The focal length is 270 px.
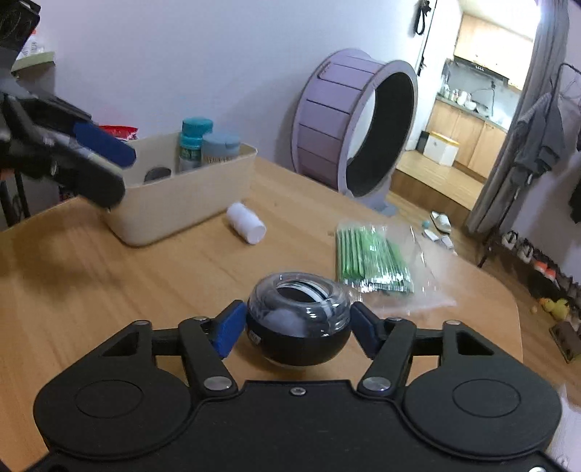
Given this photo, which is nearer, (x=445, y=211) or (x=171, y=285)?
(x=171, y=285)

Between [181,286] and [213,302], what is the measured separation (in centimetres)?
3.4

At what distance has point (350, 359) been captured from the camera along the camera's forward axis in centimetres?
19.6

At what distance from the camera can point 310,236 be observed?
12.90 inches

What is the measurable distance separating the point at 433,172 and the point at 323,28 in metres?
1.75

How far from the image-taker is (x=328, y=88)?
0.99 m

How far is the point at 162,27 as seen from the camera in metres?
0.56

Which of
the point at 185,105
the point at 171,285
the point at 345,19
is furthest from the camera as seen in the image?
the point at 345,19

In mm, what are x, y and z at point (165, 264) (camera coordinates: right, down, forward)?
(-127, 22, 237)

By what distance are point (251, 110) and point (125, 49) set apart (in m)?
0.61

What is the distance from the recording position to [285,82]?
3.551 ft

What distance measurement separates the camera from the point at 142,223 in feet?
0.74

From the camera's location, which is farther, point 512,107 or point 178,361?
point 512,107

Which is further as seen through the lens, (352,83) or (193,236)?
(352,83)

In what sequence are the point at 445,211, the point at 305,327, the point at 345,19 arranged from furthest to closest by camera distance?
1. the point at 445,211
2. the point at 345,19
3. the point at 305,327

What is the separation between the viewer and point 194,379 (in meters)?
0.06

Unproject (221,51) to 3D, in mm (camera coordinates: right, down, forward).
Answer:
(-276, -687, 772)

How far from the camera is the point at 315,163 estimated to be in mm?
1176

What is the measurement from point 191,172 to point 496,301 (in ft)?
1.36

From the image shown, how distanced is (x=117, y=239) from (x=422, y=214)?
1907 mm

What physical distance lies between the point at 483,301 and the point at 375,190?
4.379ft

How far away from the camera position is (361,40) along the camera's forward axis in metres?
1.24

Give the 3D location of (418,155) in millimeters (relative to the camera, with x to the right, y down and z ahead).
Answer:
(1358, -963, 2722)
